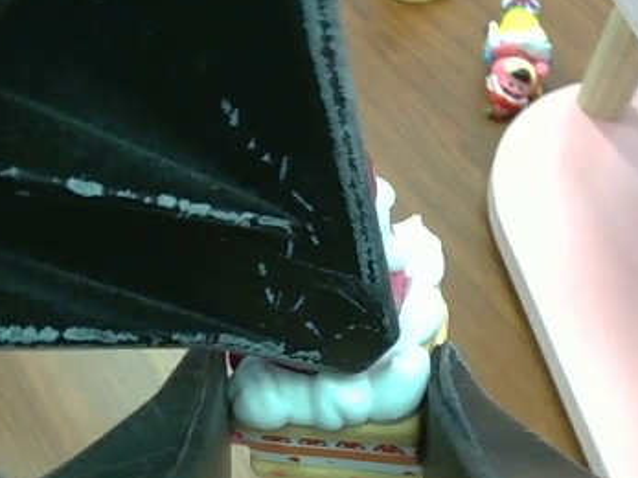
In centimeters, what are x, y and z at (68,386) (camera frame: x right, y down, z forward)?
(-12.1, 7.2, 35.1)

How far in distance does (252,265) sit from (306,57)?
3.1 cm

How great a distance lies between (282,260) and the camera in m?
0.10

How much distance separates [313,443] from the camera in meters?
0.13

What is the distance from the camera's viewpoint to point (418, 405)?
0.411 ft

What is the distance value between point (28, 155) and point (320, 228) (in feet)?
0.12

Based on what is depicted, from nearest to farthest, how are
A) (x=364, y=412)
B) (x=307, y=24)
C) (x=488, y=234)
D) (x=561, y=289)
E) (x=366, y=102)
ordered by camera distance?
(x=307, y=24) → (x=364, y=412) → (x=561, y=289) → (x=488, y=234) → (x=366, y=102)

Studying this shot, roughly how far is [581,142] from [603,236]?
63 mm

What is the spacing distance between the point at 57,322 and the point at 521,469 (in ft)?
0.18

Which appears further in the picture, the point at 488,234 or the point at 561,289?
the point at 488,234

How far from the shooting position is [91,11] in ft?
0.22

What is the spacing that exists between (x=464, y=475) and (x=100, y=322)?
0.156ft

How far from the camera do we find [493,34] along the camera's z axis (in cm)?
45.1

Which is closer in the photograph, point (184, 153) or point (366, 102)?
point (184, 153)

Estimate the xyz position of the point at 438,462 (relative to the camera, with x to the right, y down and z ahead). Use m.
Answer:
(0.017, 0.031, 0.100)

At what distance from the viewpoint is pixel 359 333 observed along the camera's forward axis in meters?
0.11

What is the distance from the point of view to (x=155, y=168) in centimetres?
7.9

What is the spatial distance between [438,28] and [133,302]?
0.44 meters

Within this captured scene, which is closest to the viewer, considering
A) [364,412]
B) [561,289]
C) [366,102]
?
[364,412]

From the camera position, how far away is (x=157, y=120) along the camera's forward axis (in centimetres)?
7.7

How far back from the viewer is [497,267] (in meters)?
0.39

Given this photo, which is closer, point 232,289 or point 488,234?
point 232,289

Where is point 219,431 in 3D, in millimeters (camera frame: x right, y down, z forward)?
(-13, 26, 96)
